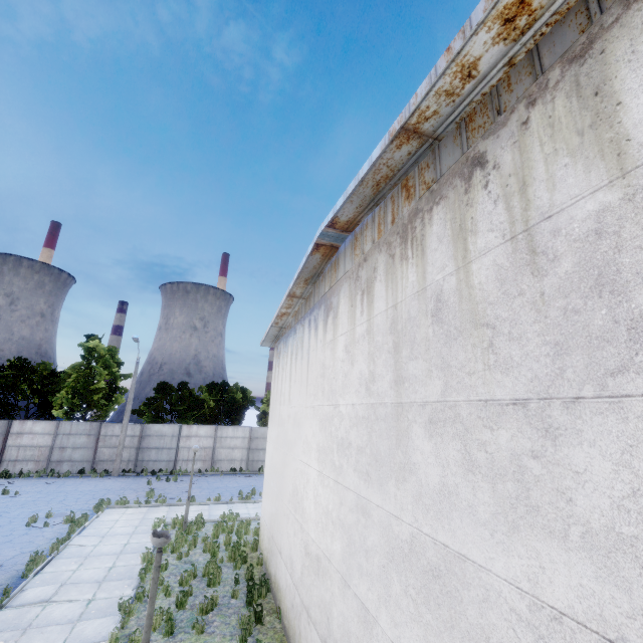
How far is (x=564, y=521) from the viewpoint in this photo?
7.09 feet

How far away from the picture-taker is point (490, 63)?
10.1 ft

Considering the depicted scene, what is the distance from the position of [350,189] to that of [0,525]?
19.6 m

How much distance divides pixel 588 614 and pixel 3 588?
46.2ft

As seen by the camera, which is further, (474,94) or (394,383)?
(394,383)

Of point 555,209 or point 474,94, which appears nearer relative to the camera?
point 555,209

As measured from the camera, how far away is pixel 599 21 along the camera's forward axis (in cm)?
235

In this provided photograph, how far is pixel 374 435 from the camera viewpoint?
477cm

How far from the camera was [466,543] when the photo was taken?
291 centimetres

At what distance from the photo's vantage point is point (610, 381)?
2008 millimetres

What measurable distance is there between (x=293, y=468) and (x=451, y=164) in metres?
8.04

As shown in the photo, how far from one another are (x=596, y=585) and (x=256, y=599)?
9.82m

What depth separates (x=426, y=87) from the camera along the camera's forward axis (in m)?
3.40

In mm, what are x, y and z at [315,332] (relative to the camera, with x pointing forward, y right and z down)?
(8383, -144, 275)

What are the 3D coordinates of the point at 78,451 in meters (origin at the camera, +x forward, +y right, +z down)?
(24.52, -18.50, 9.92)

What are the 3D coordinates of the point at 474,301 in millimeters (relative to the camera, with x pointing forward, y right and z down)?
(3182, 1516, -194)

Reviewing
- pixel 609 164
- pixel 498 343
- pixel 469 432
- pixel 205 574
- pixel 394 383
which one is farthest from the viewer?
pixel 205 574

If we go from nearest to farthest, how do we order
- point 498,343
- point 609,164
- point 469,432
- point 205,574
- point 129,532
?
1. point 609,164
2. point 498,343
3. point 469,432
4. point 205,574
5. point 129,532

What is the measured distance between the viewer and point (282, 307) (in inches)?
416

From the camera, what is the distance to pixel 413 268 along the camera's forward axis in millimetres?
4316

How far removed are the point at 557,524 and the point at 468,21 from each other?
412 cm

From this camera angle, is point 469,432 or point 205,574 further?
point 205,574

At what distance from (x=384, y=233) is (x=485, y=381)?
312 centimetres
